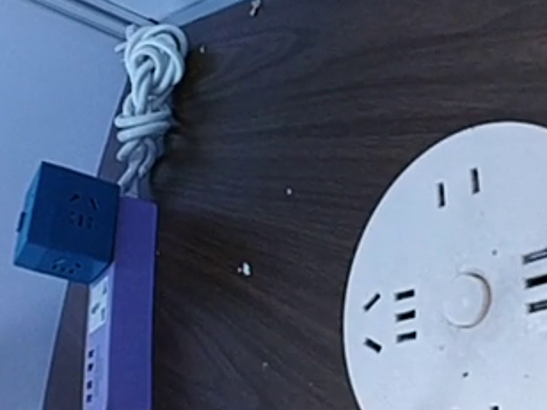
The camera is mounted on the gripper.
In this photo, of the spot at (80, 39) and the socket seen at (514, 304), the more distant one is the spot at (80, 39).
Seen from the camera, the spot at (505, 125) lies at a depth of 0.16 m.
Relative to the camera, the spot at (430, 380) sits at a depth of 0.16 m.
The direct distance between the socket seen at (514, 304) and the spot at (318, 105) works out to 0.18 m.
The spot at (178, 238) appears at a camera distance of 0.40 m.
